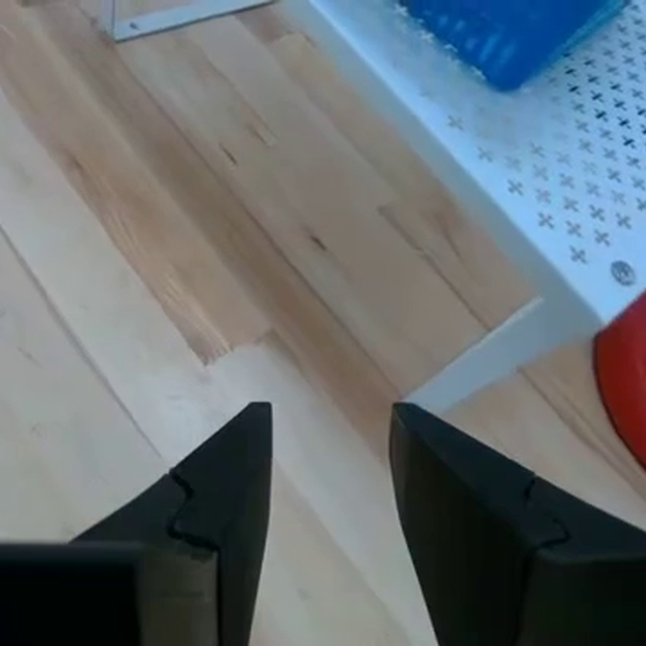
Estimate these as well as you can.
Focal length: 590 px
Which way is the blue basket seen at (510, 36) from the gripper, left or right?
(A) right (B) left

A

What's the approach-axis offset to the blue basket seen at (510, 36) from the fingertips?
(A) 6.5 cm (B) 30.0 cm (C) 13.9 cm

C

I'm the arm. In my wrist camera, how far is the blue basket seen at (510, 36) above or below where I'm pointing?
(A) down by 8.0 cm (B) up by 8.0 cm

B

